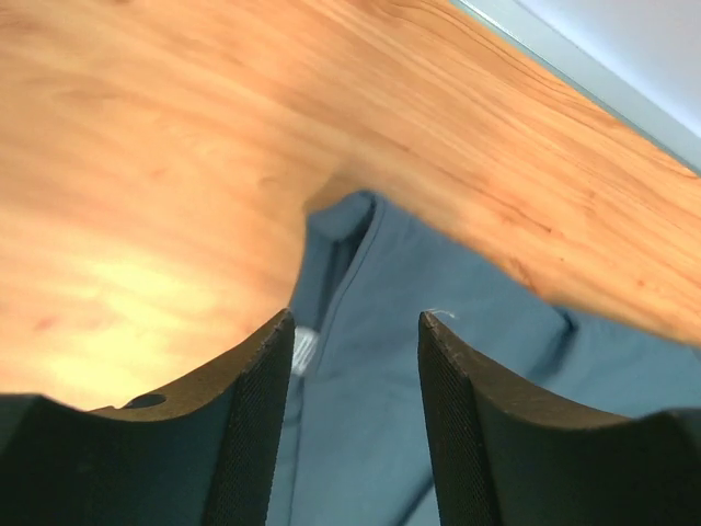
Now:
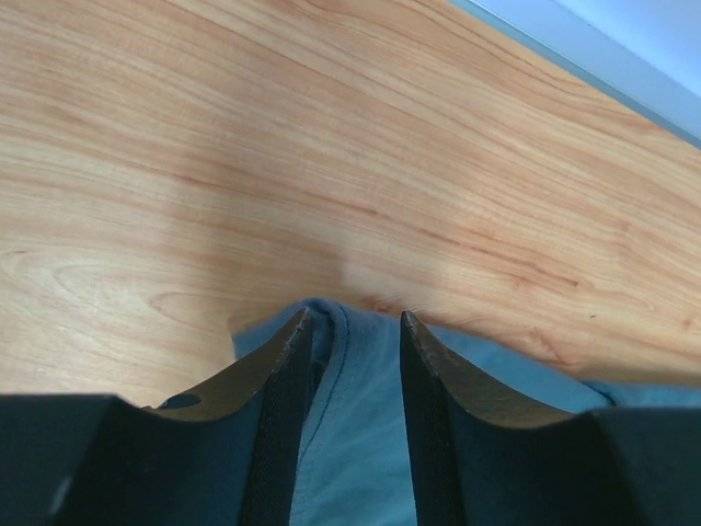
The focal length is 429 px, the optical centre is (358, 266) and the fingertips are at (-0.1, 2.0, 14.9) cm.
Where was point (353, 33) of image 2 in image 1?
[407, 31]
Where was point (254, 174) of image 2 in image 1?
[333, 111]
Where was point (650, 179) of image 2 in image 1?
[613, 162]
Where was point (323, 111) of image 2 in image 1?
[382, 78]
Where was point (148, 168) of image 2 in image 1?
[271, 97]
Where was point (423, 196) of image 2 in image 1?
[442, 145]
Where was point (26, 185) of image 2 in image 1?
[200, 95]
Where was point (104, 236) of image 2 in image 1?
[239, 134]
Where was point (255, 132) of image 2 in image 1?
[338, 84]
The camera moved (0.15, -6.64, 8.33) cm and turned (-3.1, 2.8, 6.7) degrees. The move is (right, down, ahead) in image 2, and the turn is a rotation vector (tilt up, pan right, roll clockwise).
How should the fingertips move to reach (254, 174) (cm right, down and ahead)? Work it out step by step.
Match in image 1: (333, 111)
Lens distortion: small
Without the rotation = (333, 111) rotated by (3.1, -2.8, -6.7) degrees = (291, 89)
Disparity in y = 89 − 174 = -85 px
Pixels from centre = 89 − 266 = -177 px
Depth = (focal length × move down − pixels from centre × move ahead) / disparity = (429 × (-6.64) − (-177) × 8.33) / (-85) = (-2848.56 − (-1474.41)) / (-85) = -1374.15 / (-85) = 16.2 cm
Right of the camera = (x − centre x) × depth / focal length = (254 − 358) × 16.2 / 429 = -3.9 cm
Down from the camera = (y − centre y) × depth / focal length = (174 − 266) × 16.2 / 429 = -3.5 cm
From the fingertips = (right, down, depth) − fingertips = (-3.9, -3.5, 16.2) − (-0.1, 2.0, 14.9) = (-3.8, -5.5, 1.3) cm
Between the fingers? no
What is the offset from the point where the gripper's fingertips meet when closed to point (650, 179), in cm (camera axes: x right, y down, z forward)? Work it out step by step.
Match in image 1: (613, 162)
Lens distortion: small
Without the rotation = (613, 162) rotated by (3.1, -2.8, -6.7) degrees = (574, 113)
Disparity in x = 574 − 650 = -76 px
Pixels from centre = 574 − 358 = 216 px
Depth = (focal length × move right − pixels from centre × move ahead) / disparity = (429 × 0.15 − 216 × 8.33) / (-76) = (64.35 − 1799.28) / (-76) = -1734.93 / (-76) = 22.8 cm
Right of the camera ≈ 15.7 cm
Down from the camera ≈ -4.7 cm
From the fingertips = (right, down, depth) − fingertips = (15.7, -4.7, 22.8) − (-0.1, 2.0, 14.9) = (15.8, -6.7, 7.9) cm
Between the fingers? no
